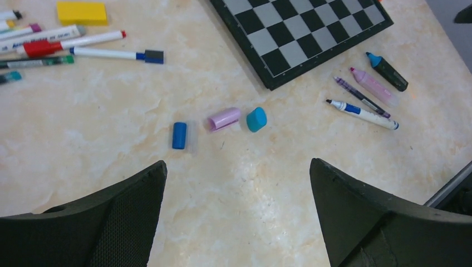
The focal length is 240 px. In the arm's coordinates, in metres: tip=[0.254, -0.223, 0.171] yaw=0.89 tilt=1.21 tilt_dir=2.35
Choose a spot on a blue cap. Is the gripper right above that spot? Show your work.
Blue cap: pixel (256, 119)
Spot straight below the gripper: (201, 188)
Error right in the image ≈ 0.058 m
Error up in the image ≈ 0.084 m
Image right, in the arm's axes = (cos(yaw), sin(yaw)) = (cos(0.89), sin(0.89)) = (0.629, 0.777)
Image up, in the arm's axes = (-sin(yaw), cos(yaw)) = (-0.777, 0.629)
Move = error right × image right + error up × image up = 0.058 × (0.629, 0.777) + 0.084 × (-0.777, 0.629) = (-0.029, 0.098) m
Target = tip + move = (0.254, -0.223) + (-0.029, 0.098) = (0.225, -0.125) m
Length of the move = √((-0.029)² + 0.098²) = 0.102 m
Lined up (within 0.02 m)? 0.102 ≥ 0.02, so no
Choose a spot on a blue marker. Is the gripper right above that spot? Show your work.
Blue marker: pixel (379, 64)
Spot straight below the gripper: (201, 188)
Error right in the image ≈ 0.297 m
Error up in the image ≈ 0.223 m
Image right, in the arm's axes = (cos(yaw), sin(yaw)) = (cos(0.89), sin(0.89)) = (0.629, 0.777)
Image up, in the arm's axes = (-sin(yaw), cos(yaw)) = (-0.777, 0.629)
Move = error right × image right + error up × image up = 0.297 × (0.629, 0.777) + 0.223 × (-0.777, 0.629) = (0.014, 0.371) m
Target = tip + move = (0.254, -0.223) + (0.014, 0.371) = (0.268, 0.148) m
Length of the move = √(0.014² + 0.371²) = 0.371 m
Lined up (within 0.02 m)? 0.371 ≥ 0.02, so no
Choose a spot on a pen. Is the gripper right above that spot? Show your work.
Pen: pixel (343, 83)
Spot straight below the gripper: (201, 188)
Error right in the image ≈ 0.219 m
Error up in the image ≈ 0.174 m
Image right, in the arm's axes = (cos(yaw), sin(yaw)) = (cos(0.89), sin(0.89)) = (0.629, 0.777)
Image up, in the arm's axes = (-sin(yaw), cos(yaw)) = (-0.777, 0.629)
Move = error right × image right + error up × image up = 0.219 × (0.629, 0.777) + 0.174 × (-0.777, 0.629) = (0.003, 0.280) m
Target = tip + move = (0.254, -0.223) + (0.003, 0.280) = (0.257, 0.057) m
Length of the move = √(0.003² + 0.280²) = 0.280 m
Lined up (within 0.02 m)? 0.280 ≥ 0.02, so no
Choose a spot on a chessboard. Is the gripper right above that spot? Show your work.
Chessboard: pixel (292, 33)
Spot straight below the gripper: (201, 188)
Error right in the image ≈ 0.120 m
Error up in the image ≈ 0.233 m
Image right, in the arm's axes = (cos(yaw), sin(yaw)) = (cos(0.89), sin(0.89)) = (0.629, 0.777)
Image up, in the arm's axes = (-sin(yaw), cos(yaw)) = (-0.777, 0.629)
Move = error right × image right + error up × image up = 0.120 × (0.629, 0.777) + 0.233 × (-0.777, 0.629) = (-0.106, 0.240) m
Target = tip + move = (0.254, -0.223) + (-0.106, 0.240) = (0.148, 0.017) m
Length of the move = √((-0.106)² + 0.240²) = 0.262 m
Lined up (within 0.02 m)? 0.262 ≥ 0.02, so no
